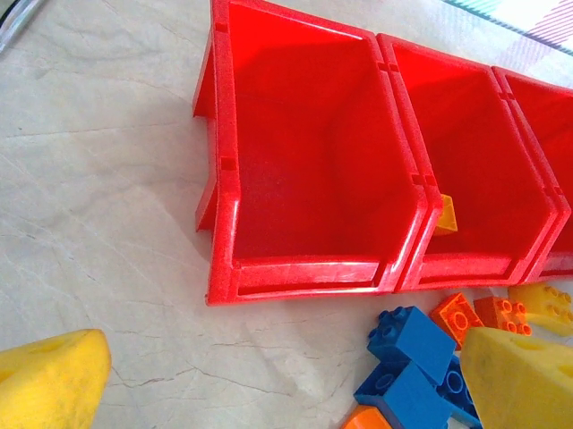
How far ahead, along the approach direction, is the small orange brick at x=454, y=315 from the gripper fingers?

approximately 0.133 meters

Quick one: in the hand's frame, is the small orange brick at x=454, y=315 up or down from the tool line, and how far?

down: 0.109 meters

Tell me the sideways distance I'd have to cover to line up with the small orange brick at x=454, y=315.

right: 0.129 meters

